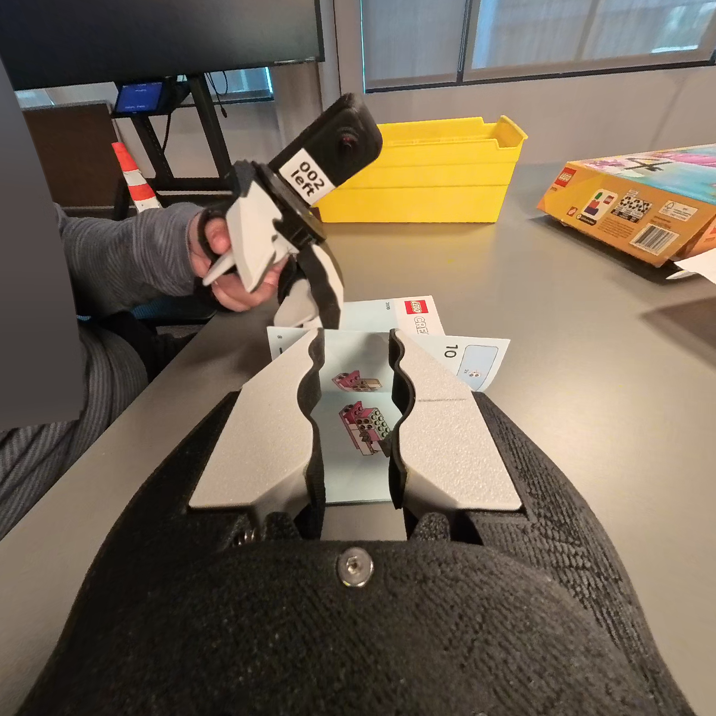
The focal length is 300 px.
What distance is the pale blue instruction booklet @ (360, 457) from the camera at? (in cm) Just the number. 18.3
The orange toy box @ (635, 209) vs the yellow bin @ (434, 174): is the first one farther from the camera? no
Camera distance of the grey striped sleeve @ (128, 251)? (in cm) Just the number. 28.5
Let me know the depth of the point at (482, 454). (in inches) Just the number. 2.9
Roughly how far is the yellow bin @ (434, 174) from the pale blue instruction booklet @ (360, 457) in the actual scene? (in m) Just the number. 0.387
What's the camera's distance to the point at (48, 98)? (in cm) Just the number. 271.7
